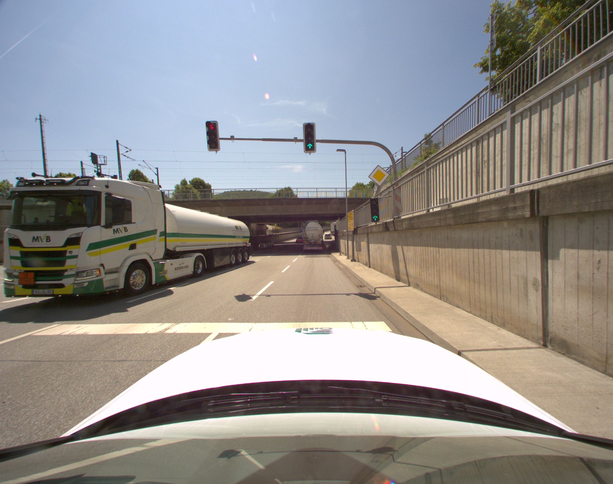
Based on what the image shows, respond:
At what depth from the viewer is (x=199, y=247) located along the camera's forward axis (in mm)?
11042

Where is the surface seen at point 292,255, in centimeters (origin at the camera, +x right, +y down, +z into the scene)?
(-199, 160, 2496)

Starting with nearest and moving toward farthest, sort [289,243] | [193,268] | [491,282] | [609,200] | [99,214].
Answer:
[609,200] → [491,282] → [99,214] → [193,268] → [289,243]

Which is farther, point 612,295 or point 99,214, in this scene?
point 99,214

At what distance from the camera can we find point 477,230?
3.92 metres

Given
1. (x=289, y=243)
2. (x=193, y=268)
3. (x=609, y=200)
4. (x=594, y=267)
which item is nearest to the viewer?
(x=609, y=200)

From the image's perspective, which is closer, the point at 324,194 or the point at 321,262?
the point at 321,262

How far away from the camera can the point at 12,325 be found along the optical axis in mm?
4606

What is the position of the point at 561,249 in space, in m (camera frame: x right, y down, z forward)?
(2.87, 0.10, 2.63)

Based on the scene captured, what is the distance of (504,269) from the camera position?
341cm

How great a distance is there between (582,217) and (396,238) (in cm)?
539

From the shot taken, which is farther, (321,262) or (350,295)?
(321,262)

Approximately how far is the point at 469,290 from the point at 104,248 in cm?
880

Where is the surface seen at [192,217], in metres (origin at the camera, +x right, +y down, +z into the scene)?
(-5.48, -1.06, 10.61)

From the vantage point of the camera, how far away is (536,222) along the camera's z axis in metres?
2.89

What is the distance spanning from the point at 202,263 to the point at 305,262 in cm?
819

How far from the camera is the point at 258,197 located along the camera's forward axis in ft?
98.3

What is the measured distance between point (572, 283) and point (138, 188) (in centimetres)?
1015

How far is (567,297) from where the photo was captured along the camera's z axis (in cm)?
258

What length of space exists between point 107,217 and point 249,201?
18572 mm

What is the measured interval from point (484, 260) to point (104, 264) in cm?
883

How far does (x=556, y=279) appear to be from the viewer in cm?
271

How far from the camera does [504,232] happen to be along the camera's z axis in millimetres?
3364
